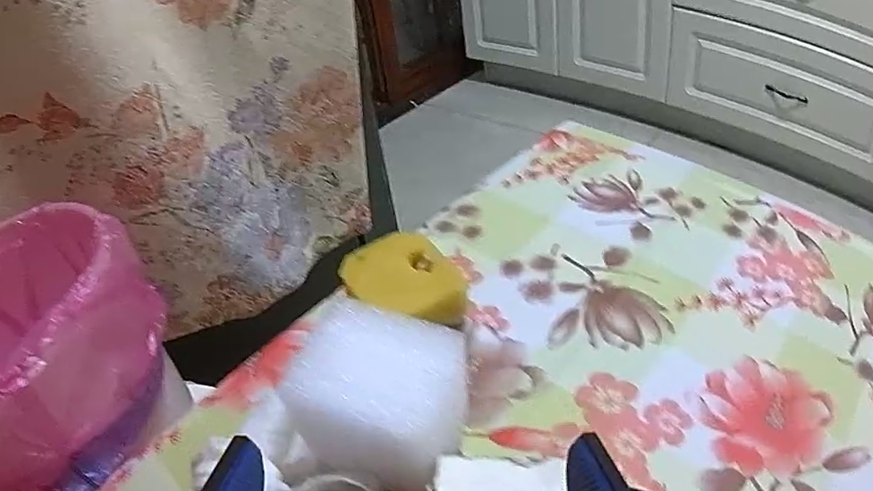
relative to the camera, is the white foam block seen at (x=375, y=391) farther or closer than the yellow sponge? Answer: closer
Does the white foam block seen at (x=375, y=391) have a width larger than 3 centimeters? Reply YES or NO. Answer: YES
If the yellow sponge stays put, which way does the green-patterned cloth seen at (x=827, y=407) go to reach it, right or left? Answer: left
which direction does the white foam block seen at (x=375, y=391) need to be dragged to reach the green-patterned cloth seen at (x=827, y=407), right or left? Answer: right
On screen, is the yellow sponge positioned down or up compared with the white foam block seen at (x=375, y=391)? Answer: up
The green-patterned cloth seen at (x=827, y=407) is the goal: which vertical direction on screen gets the yellow sponge there? Answer: down
